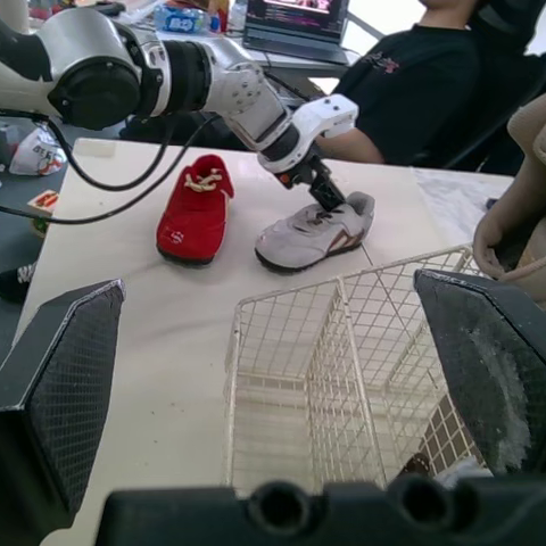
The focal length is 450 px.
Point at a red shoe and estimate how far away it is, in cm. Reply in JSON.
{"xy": [190, 232], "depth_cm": 48.1}
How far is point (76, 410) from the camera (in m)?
0.072
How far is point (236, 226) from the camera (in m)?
0.577
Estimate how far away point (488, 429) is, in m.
0.074
